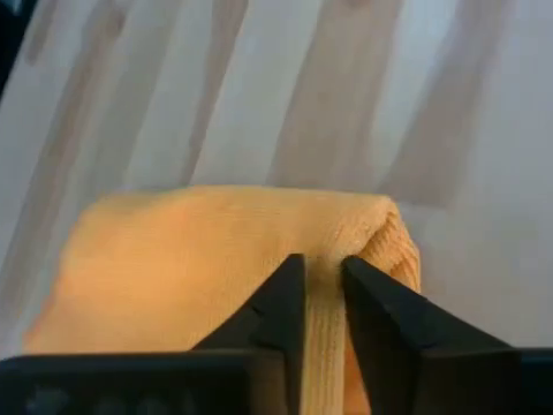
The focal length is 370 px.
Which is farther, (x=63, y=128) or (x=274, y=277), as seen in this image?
(x=63, y=128)

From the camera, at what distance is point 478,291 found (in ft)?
0.454

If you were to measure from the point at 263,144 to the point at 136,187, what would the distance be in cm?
8.0

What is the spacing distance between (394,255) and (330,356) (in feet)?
0.128

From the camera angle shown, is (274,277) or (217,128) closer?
(274,277)

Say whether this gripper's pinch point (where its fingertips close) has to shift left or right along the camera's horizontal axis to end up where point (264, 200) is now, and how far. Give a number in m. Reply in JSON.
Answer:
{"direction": "left", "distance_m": 0.021}

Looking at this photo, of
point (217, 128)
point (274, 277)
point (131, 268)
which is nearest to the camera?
point (274, 277)

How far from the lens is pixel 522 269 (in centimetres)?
13.4

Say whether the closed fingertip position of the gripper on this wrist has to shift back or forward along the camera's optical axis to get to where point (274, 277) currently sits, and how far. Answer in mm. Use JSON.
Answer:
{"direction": "back", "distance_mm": 21}

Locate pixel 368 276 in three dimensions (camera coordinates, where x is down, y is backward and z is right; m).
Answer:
(0.016, -0.089, 0.022)

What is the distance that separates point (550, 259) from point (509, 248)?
0.014 metres

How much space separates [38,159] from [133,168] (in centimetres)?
8.2

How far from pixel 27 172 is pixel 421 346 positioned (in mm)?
275

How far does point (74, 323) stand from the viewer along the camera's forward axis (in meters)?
0.186

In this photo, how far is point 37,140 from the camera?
25.7cm

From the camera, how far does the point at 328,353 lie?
112mm

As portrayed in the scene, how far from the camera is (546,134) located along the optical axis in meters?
0.139

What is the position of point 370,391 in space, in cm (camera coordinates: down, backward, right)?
(4.1, -8.2, 2.1)

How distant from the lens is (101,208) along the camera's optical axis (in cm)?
19.6

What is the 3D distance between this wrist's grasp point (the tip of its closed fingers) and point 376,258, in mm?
20

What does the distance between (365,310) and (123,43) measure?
23.4 cm

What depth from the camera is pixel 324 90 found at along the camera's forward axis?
0.180 m

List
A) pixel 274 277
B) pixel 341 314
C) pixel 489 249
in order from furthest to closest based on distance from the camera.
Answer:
pixel 489 249, pixel 341 314, pixel 274 277

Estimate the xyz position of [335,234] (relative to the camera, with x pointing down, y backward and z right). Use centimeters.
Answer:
(0.9, -12.1, 1.9)

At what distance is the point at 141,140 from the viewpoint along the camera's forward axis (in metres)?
0.221

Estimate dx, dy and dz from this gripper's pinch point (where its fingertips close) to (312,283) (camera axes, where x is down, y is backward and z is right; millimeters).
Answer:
(5, -9, -5)
